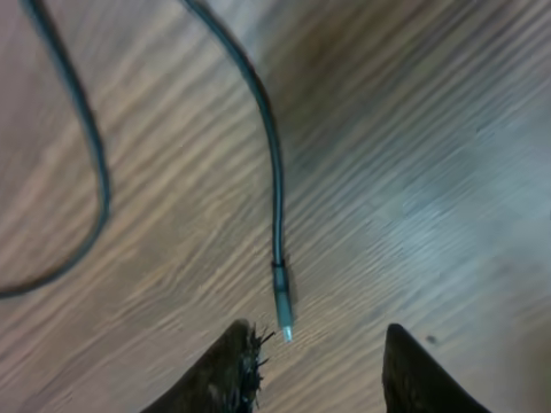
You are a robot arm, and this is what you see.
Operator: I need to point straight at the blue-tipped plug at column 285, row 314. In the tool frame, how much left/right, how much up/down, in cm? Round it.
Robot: left 2 cm, then down 6 cm
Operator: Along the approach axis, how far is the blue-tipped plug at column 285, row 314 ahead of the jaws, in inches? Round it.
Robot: around 3 in
